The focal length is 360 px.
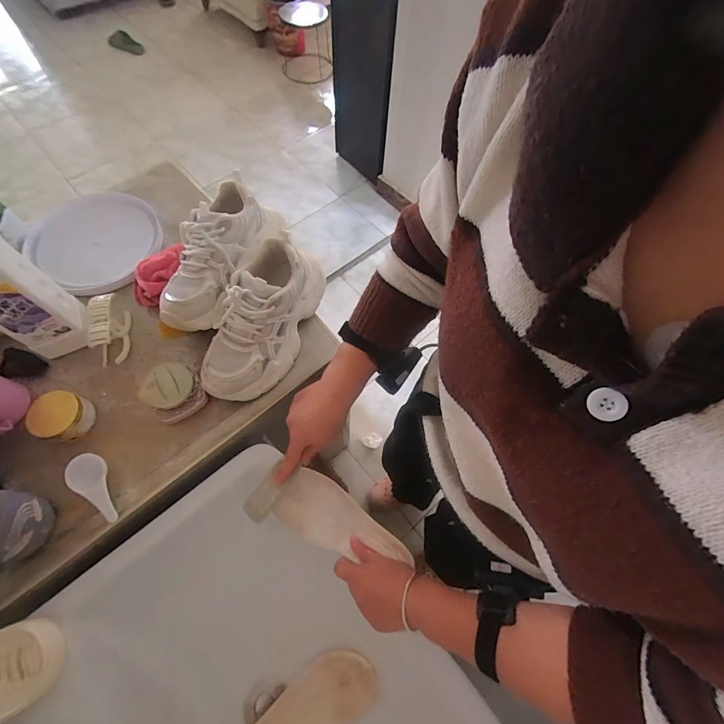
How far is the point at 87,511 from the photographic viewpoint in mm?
480

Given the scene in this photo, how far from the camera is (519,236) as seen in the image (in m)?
0.182

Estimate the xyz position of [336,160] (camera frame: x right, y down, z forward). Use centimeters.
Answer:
(-13.2, -103.1, 183.6)

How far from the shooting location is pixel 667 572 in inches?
6.27

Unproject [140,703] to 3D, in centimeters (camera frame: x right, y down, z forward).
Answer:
(-28.4, 43.9, 46.2)

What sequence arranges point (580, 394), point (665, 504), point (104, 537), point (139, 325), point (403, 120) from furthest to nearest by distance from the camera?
1. point (403, 120)
2. point (139, 325)
3. point (104, 537)
4. point (580, 394)
5. point (665, 504)

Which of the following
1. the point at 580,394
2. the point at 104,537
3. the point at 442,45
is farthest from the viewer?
the point at 442,45

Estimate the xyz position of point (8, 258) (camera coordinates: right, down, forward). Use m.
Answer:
(-0.443, -0.130, 0.450)

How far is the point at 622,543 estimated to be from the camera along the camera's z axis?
174 millimetres

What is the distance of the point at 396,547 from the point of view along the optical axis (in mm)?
491

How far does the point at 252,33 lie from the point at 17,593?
2.807m

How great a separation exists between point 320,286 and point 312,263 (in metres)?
0.040

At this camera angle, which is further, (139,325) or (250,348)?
(139,325)

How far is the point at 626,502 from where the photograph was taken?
175mm

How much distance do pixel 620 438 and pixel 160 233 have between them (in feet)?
2.509

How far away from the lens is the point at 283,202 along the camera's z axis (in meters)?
1.763

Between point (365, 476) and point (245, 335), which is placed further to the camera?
point (365, 476)

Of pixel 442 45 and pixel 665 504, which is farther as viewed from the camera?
pixel 442 45

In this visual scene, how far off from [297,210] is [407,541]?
1.534 m

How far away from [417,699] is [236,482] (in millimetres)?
434

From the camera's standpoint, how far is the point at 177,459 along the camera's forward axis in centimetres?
51.3

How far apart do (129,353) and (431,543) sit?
35.60 inches

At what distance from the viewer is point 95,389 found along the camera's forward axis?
1.804 ft
